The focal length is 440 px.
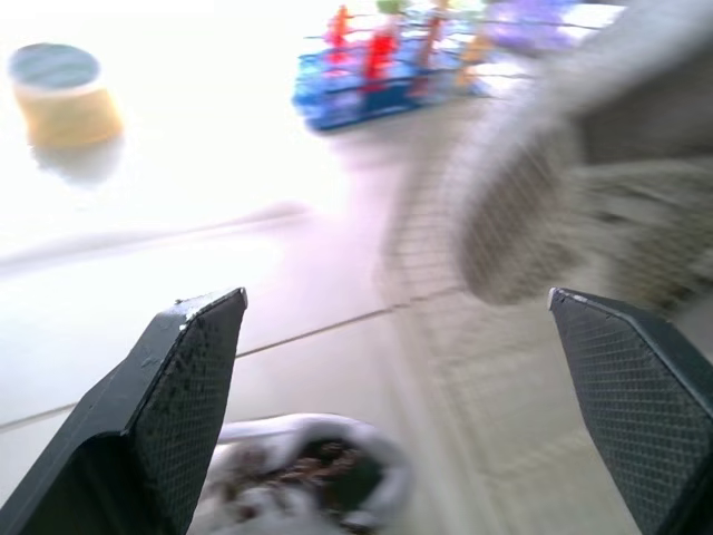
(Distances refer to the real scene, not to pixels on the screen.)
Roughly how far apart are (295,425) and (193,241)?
18.3cm

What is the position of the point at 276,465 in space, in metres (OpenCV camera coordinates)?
(-0.036, 0.086, 0.193)

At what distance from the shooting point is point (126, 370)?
0.065 meters

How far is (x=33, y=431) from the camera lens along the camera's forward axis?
237 millimetres

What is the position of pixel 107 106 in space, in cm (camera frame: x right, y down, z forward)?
(-20.5, -13.4, 35.6)

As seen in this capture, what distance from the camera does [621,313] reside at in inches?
3.02

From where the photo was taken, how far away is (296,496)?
0.185 meters

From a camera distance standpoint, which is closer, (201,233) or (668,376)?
(668,376)

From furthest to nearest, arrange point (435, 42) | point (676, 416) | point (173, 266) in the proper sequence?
1. point (435, 42)
2. point (173, 266)
3. point (676, 416)

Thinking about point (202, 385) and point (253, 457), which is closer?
point (202, 385)

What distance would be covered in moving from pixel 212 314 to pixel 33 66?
411 mm

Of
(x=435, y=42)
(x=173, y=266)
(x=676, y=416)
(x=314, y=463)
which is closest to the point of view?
(x=676, y=416)

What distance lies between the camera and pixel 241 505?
0.597 feet

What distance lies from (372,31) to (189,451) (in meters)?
0.414

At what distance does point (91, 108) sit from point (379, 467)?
0.346 metres

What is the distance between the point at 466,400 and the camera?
288mm

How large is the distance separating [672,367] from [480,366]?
0.249 metres

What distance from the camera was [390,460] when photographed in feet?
0.637

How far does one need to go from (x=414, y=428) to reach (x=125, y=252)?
9.22 inches

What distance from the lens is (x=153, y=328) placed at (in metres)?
0.074

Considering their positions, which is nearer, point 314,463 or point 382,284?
point 314,463

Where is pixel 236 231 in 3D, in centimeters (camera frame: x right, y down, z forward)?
(-9.4, -3.0, 34.2)

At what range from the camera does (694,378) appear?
0.061 m
